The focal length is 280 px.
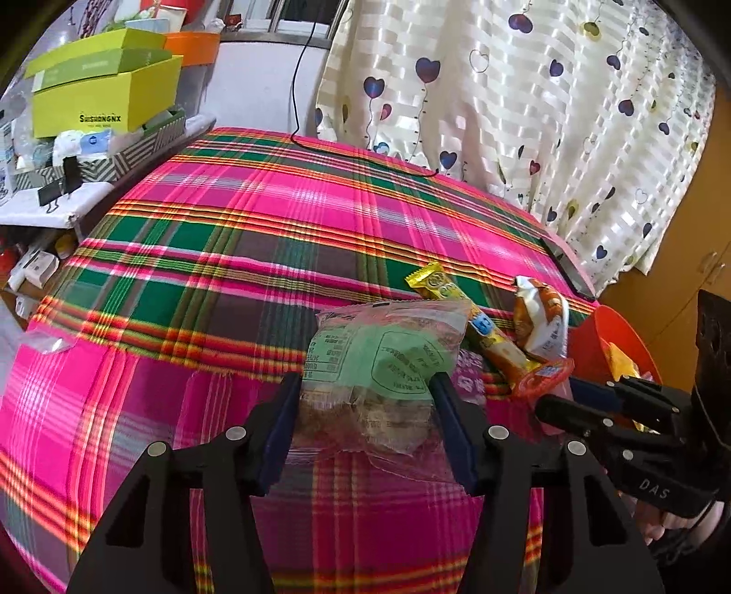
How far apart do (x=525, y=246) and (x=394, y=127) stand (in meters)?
0.395

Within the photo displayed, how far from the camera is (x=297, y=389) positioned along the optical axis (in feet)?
0.335

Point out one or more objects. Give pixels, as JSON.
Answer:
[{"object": "clear snack bag", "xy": [379, 366]}]

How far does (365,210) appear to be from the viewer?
313 millimetres

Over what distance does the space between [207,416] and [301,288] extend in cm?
11.5

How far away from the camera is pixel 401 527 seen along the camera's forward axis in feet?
0.378

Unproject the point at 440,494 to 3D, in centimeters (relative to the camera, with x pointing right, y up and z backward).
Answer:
(4.5, -10.9, -13.3)

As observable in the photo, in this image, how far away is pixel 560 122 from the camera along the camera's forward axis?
48.1 cm

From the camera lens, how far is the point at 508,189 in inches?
23.43

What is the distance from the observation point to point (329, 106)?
0.495 meters

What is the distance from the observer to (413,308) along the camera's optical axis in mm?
133

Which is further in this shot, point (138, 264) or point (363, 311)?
point (138, 264)

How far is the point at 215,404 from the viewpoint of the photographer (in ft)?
0.431

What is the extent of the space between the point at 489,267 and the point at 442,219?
3.96 inches

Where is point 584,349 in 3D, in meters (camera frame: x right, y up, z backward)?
(0.226, -0.044, -0.219)

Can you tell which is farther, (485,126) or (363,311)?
(485,126)

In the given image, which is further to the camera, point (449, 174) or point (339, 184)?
point (449, 174)

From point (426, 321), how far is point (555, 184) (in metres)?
0.843
